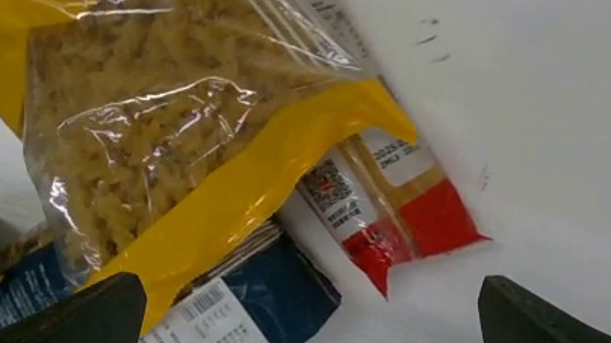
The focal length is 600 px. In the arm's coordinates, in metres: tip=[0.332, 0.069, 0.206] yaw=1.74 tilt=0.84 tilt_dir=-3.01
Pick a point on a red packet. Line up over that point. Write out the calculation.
Red packet: pixel (395, 200)
Spot straight below the gripper: (308, 231)
Error right in the picture ≈ 0.045 m
Error up in the picture ≈ 0.020 m
Picture right, in the arm's axes = (cos(yaw), sin(yaw)) = (cos(1.74), sin(1.74)) = (-0.168, 0.986)
Picture up, in the arm's axes = (-sin(yaw), cos(yaw)) = (-0.986, -0.168)
Move = error right × picture right + error up × picture up = 0.045 × (-0.168, 0.986) + 0.020 × (-0.986, -0.168) = (-0.027, 0.041) m
New position = tip + move = (0.332, 0.069) + (-0.027, 0.041) = (0.305, 0.110) m
Length of the move = √((-0.027)² + 0.041²) = 0.049 m
Already lined up (within 0.02 m)? 0.049 ≥ 0.02, so no
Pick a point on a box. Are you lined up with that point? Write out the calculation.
Box: pixel (214, 336)
Spot straight below the gripper: (308, 231)
Error right in the picture ≈ -0.047 m
Error up in the picture ≈ -0.047 m
Picture right, in the arm's axes = (cos(yaw), sin(yaw)) = (cos(1.74), sin(1.74)) = (-0.168, 0.986)
Picture up, in the arm's axes = (-sin(yaw), cos(yaw)) = (-0.986, -0.168)
Move = error right × picture right + error up × picture up = -0.047 × (-0.168, 0.986) + (-0.047) × (-0.986, -0.168) = (0.054, -0.038) m
New position = tip + move = (0.332, 0.069) + (0.054, -0.038) = (0.386, 0.031) m
Length of the move = √(0.054² + (-0.038)²) = 0.066 m
Lined up (within 0.02 m)? 0.066 ≥ 0.02, so no
